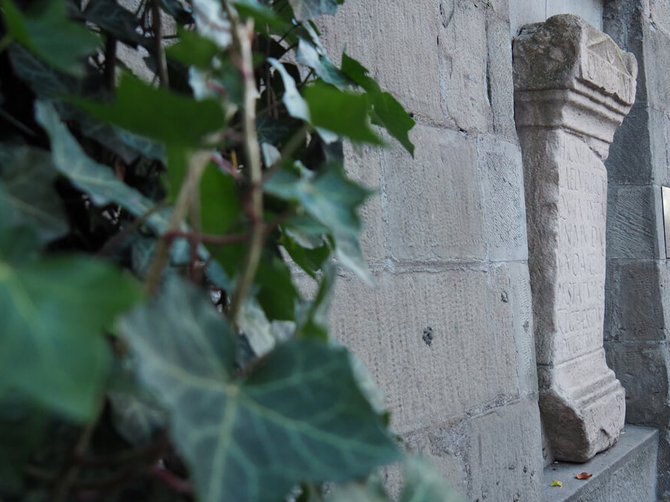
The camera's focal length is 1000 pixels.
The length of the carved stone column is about 4.0 ft.
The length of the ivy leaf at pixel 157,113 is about 0.3 ft.
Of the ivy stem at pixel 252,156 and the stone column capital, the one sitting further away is the stone column capital.
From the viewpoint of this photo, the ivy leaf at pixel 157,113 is 2.2 ft away.
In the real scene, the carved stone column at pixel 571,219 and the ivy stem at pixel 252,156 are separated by 7.2 ft, point to point.
